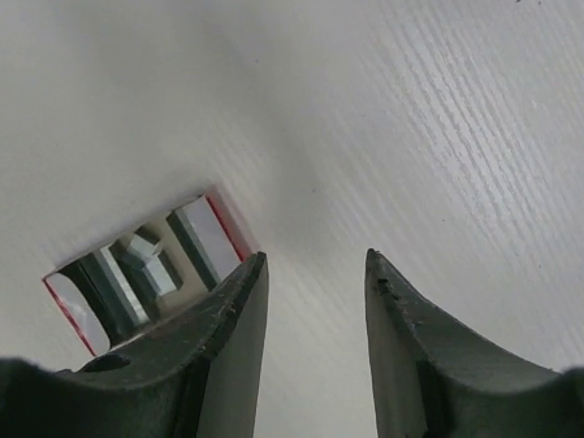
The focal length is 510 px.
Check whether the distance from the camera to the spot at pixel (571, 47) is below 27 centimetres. Yes
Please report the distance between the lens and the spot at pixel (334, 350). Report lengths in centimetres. About 20.9 centimetres.
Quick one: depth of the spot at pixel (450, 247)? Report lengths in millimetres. About 193 millimetres.
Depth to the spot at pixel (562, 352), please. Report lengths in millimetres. 202 millimetres, roughly.
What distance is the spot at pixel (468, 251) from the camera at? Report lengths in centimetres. 19.3 centimetres or so.
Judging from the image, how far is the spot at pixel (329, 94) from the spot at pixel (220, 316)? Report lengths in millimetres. Roughly 108 millimetres in a straight line.
